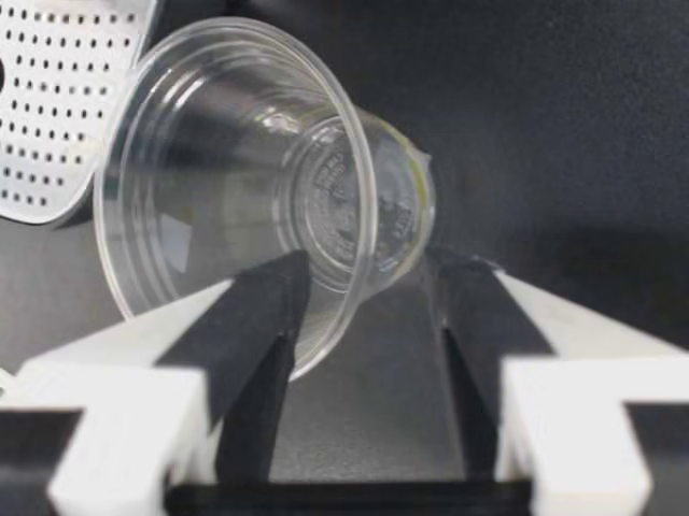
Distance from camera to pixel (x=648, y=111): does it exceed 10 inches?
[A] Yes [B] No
[B] No

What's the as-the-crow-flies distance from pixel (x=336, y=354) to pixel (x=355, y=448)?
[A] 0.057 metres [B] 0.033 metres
[B] 0.033 metres

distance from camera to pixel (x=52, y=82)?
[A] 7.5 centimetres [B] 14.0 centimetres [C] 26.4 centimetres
[C] 26.4 centimetres

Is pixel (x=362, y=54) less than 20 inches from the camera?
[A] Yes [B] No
[A] Yes

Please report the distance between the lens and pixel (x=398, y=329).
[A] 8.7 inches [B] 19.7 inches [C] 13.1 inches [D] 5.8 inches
[A] 8.7 inches

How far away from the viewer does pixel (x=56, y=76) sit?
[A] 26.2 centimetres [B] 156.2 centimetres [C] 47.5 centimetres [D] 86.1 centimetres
[A] 26.2 centimetres

